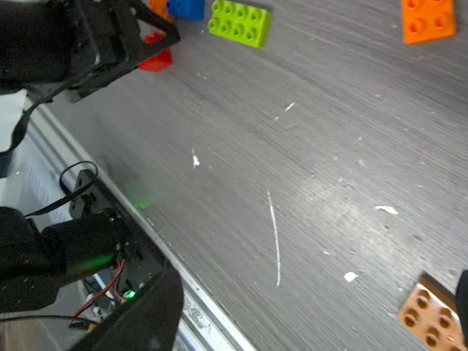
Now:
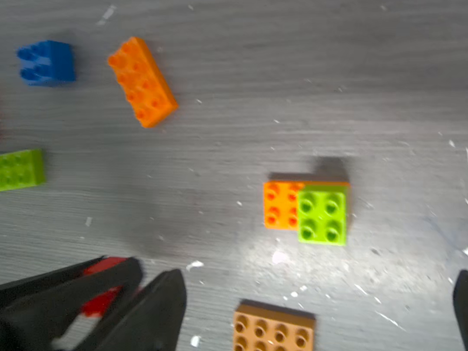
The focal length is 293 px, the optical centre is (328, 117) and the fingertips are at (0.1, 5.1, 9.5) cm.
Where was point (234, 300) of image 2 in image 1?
[415, 268]
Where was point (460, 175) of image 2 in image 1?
out of view
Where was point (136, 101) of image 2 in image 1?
[413, 9]
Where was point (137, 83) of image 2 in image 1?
out of view
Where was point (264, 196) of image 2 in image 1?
out of view
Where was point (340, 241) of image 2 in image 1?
out of view
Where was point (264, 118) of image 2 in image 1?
out of view
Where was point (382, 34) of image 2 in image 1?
out of view
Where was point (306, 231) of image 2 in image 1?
out of view
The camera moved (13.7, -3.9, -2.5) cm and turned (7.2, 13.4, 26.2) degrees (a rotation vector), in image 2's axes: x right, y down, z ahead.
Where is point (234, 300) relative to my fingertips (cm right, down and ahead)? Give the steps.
Match in image 1: (415, 268)
Lens distortion: small
Corrected for the turn = (415, 268) rotated by (-7.2, -13.4, -26.2) degrees = (414, 264)
Shift in x = 414 - 234 = 180 px
Pixels from centre = 414 - 328 = 86 px
Depth = (focal length * move right - pixels from centre * move ahead) / shift = (293 * 13.7 - 86 * (-2.5)) / 180 = (4014.1 - (-215)) / 180 = 4229.1 / 180 = 23.5 cm
Right of the camera: about -7.6 cm
Down from the camera: about 13.8 cm
Offset = (right, down, depth) - fingertips = (-7.6, 13.8, 23.5) - (0.1, 5.1, 9.5) = (-7.7, 8.7, 14.0) cm
If I closed now, would that point be between the fingertips? no
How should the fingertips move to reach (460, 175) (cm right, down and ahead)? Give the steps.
Match in image 1: out of view, so can't triangulate
Depth: about 19.3 cm
Right of the camera: about 8.7 cm
Down from the camera: about 3.6 cm
Offset = (right, down, depth) - fingertips = (8.7, 3.6, 19.3) - (0.1, 5.1, 9.5) = (8.6, -1.5, 9.8) cm
If I closed now, would that point be between the fingertips? no
